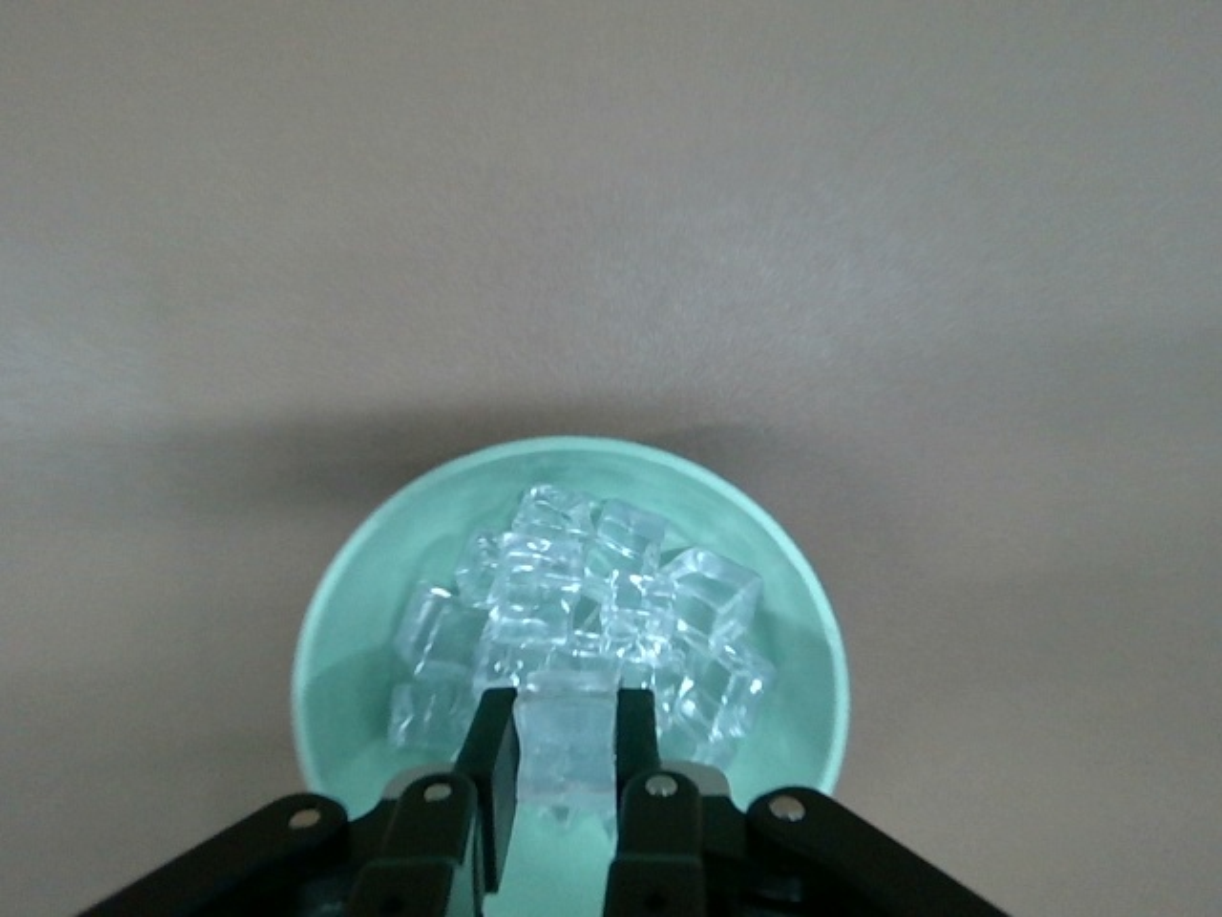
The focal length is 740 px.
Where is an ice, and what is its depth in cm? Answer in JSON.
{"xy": [715, 591], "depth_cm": 20.8}
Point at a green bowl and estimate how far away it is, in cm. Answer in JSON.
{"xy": [409, 543], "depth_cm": 19.9}
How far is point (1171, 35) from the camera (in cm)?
21.2
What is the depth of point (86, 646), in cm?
23.4
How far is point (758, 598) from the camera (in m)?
0.204
